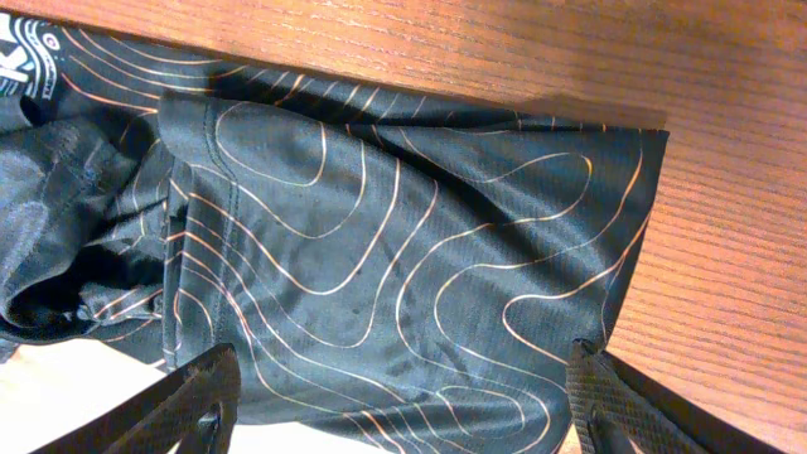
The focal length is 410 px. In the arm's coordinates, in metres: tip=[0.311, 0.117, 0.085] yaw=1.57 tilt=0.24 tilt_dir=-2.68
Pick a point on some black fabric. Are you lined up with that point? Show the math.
Black fabric: pixel (373, 232)
Going straight down, the gripper lands at: (421, 261)
Offset right in the image ≈ -0.021 m
Offset up in the image ≈ 0.012 m
Image right, in the arm's axes = (cos(yaw), sin(yaw)) = (cos(1.57), sin(1.57)) = (0.001, 1.000)
Image up, in the arm's axes = (-sin(yaw), cos(yaw)) = (-1.000, 0.001)
Move = offset right × image right + offset up × image up = -0.021 × (0.001, 1.000) + 0.012 × (-1.000, 0.001) = (-0.012, -0.021) m
Goal = tip + move = (0.311, 0.117) + (-0.012, -0.021) = (0.299, 0.096) m
Distance to move = √((-0.012)² + (-0.021)²) = 0.024 m
Lined up (within 0.02 m)? 0.024 ≥ 0.02, so no
